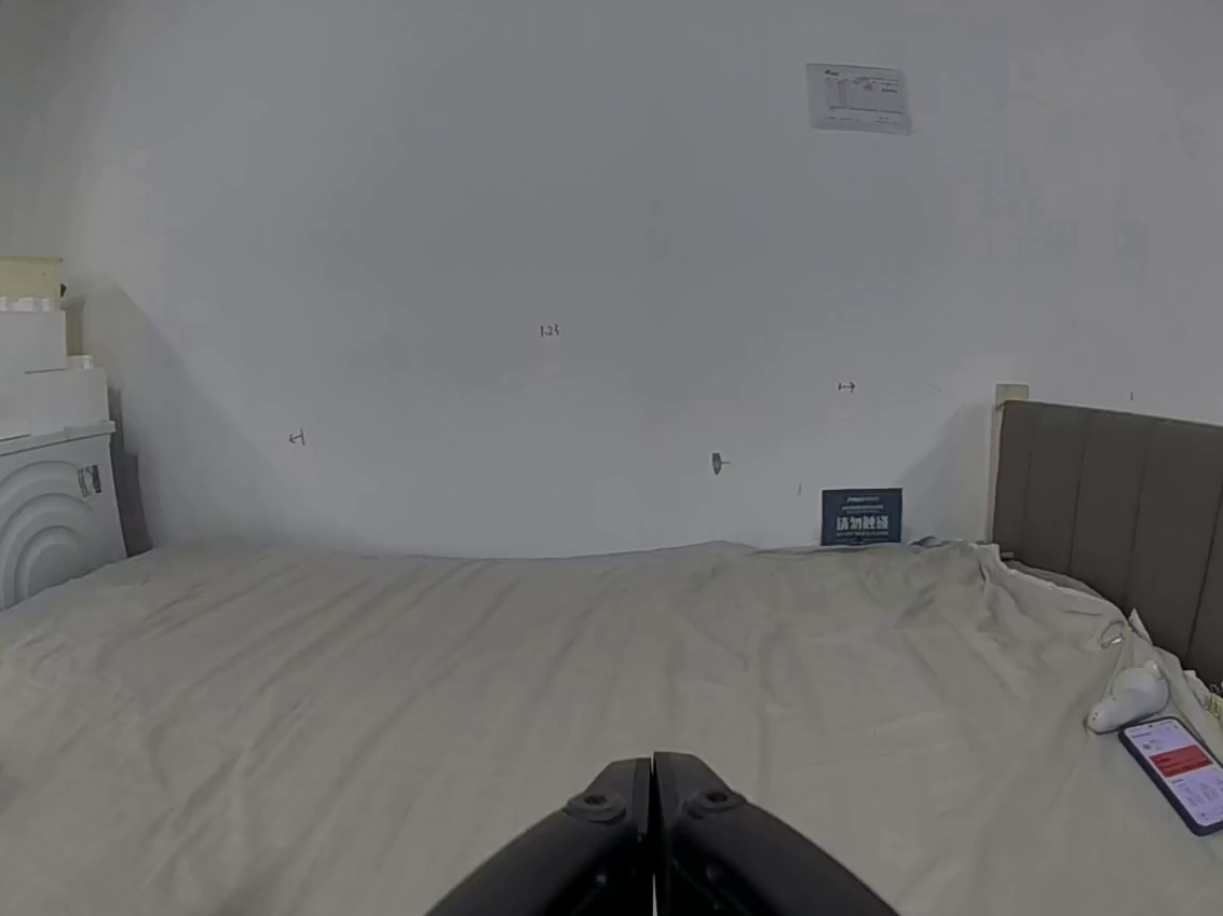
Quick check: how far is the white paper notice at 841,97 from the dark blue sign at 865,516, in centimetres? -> Approx. 90.6cm
